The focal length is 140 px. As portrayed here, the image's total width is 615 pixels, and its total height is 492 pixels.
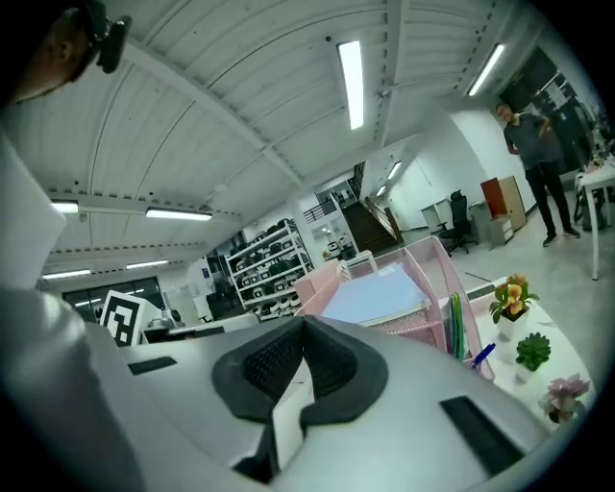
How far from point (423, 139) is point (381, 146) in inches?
49.02

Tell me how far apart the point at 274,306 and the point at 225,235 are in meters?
2.659

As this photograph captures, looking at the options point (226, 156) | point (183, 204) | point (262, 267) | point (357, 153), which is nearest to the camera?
point (226, 156)

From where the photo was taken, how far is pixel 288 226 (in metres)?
2.961

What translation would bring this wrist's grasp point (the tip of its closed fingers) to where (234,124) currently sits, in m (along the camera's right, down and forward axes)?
(-0.762, -1.351, 1.108)

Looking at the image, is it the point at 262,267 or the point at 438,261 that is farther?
the point at 262,267

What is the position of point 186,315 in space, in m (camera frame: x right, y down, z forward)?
(-4.458, 2.689, 4.202)

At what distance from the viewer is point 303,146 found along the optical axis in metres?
2.294

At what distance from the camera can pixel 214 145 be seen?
59.98 inches

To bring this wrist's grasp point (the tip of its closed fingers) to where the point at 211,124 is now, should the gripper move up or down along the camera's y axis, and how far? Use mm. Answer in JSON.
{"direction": "up", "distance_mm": 1443}

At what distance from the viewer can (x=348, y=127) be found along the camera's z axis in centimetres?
212.7

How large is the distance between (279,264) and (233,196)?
1.811m

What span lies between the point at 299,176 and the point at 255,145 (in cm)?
171.1

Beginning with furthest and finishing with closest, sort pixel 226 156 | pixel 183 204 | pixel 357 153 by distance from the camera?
pixel 357 153
pixel 183 204
pixel 226 156

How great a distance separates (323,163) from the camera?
3.086 m

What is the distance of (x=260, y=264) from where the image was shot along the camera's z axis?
355.8 centimetres

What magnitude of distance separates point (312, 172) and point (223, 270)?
6367 millimetres

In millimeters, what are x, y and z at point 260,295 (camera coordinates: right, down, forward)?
(-1137, 1301, 3461)

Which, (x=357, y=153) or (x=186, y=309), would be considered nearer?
(x=357, y=153)

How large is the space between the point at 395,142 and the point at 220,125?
349.2 cm

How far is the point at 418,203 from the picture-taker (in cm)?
389.1

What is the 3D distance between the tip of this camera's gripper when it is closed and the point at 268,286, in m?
3.554

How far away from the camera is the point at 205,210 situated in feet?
7.521

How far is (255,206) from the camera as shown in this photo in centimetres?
374.1

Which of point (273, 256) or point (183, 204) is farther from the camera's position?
point (273, 256)

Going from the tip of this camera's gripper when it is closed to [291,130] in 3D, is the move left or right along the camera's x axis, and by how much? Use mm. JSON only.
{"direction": "left", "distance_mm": 207}

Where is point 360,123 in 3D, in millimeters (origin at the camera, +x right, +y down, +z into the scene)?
(749, -1647, 1575)
